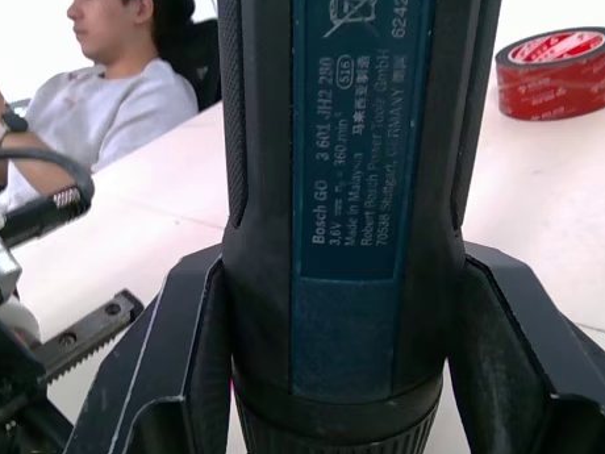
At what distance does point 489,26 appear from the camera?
64 millimetres

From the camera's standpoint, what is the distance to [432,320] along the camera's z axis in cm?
7.5

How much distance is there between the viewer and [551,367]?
2.35 inches

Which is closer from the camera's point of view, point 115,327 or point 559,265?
point 115,327

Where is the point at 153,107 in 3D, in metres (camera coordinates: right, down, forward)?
(-0.260, -0.207, 0.892)

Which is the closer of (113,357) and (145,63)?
(113,357)

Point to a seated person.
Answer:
(116, 76)

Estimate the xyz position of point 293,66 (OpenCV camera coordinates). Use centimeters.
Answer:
(-0.1, -1.9, 6.1)

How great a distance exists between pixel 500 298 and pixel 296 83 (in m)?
0.039

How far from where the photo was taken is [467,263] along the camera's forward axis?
3.13 inches

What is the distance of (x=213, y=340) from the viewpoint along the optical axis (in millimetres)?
70

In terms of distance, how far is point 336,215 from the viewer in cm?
6.5

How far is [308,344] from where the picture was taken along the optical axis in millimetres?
74

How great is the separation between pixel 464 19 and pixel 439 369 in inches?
2.05

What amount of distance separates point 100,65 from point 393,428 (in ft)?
3.328

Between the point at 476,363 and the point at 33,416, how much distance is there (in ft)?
0.434

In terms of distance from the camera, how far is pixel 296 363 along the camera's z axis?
76 millimetres
